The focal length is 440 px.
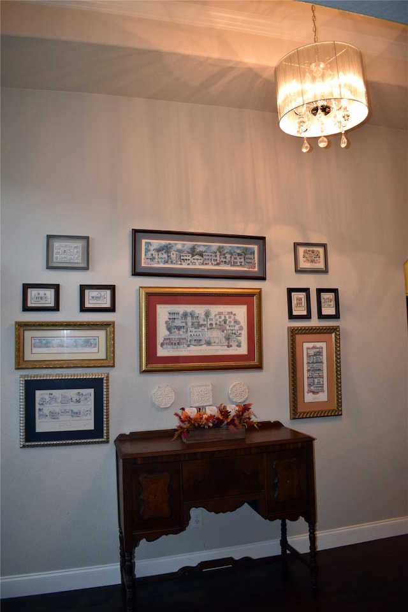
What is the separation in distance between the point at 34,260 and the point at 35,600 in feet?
6.50

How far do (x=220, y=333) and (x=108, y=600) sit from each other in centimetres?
171

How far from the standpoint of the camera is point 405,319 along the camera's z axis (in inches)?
135

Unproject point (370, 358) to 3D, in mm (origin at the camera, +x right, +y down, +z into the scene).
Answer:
(1274, 402, 3326)

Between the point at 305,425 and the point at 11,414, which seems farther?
the point at 305,425

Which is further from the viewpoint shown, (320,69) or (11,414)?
(11,414)

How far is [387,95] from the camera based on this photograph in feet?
10.0

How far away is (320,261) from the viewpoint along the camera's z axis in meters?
3.24

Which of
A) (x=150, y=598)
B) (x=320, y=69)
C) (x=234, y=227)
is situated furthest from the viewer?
(x=234, y=227)

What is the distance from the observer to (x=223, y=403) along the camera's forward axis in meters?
2.97

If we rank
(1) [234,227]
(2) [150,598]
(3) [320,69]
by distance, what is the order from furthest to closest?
(1) [234,227] → (2) [150,598] → (3) [320,69]

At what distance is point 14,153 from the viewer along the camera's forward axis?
8.95 feet

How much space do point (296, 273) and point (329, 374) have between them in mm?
778

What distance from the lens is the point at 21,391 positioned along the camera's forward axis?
260cm

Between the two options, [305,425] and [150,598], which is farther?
[305,425]

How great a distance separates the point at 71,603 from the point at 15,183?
2.50 m

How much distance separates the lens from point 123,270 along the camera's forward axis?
2840 mm

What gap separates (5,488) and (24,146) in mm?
2091

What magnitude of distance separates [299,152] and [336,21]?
84cm

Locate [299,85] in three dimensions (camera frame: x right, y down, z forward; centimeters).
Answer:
(47, -109, 214)

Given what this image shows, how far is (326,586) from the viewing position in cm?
262

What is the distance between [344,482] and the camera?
3.17 meters

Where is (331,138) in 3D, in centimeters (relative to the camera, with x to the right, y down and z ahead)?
(99, -129, 337)
